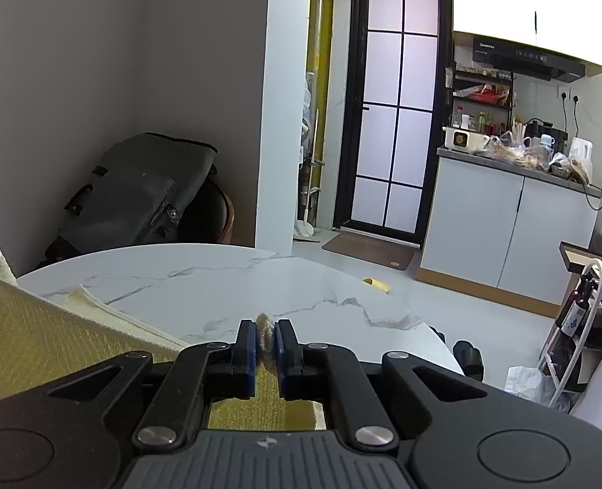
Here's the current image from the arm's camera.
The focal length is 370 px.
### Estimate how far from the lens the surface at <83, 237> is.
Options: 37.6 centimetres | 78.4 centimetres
78.4 centimetres

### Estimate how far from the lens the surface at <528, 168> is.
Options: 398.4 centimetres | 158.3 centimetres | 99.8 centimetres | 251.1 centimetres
158.3 centimetres

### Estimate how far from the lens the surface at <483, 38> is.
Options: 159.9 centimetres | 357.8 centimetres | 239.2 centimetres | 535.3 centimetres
159.9 centimetres

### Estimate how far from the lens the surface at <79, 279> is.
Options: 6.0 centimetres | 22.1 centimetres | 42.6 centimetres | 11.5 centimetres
42.6 centimetres

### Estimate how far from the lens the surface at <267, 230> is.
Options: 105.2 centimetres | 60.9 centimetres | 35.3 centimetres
105.2 centimetres

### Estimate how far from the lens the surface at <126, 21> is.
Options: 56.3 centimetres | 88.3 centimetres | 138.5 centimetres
88.3 centimetres

